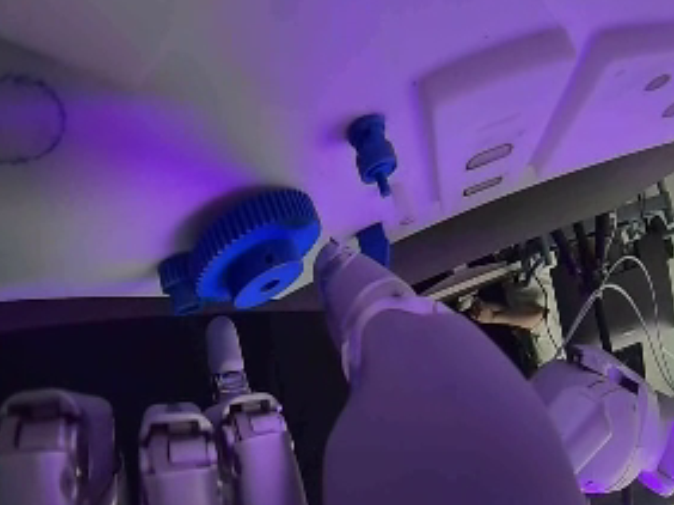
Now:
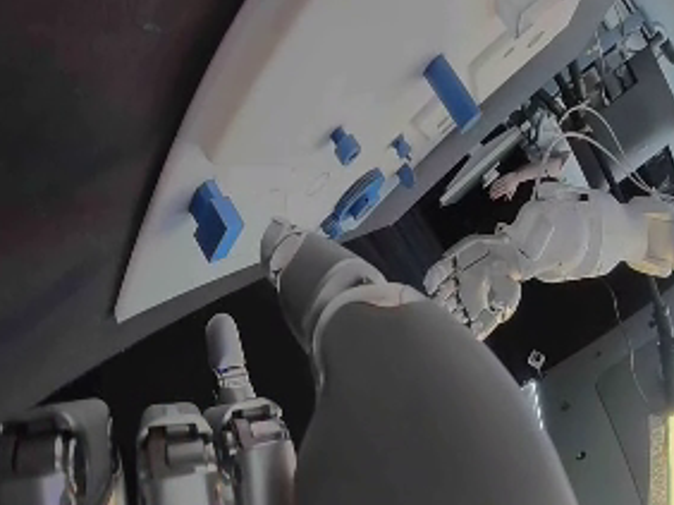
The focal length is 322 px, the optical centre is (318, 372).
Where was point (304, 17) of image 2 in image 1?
out of view
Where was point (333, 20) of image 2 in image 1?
out of view
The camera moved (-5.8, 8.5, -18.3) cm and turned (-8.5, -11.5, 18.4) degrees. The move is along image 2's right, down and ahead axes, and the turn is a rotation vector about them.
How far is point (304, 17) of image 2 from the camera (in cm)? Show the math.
Same point in image 1: out of view, so can't triangulate
Depth by eye ≈ 7.2 cm
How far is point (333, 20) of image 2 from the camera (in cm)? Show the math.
Same point in image 1: out of view, so can't triangulate
Depth by eye ≈ 7.8 cm
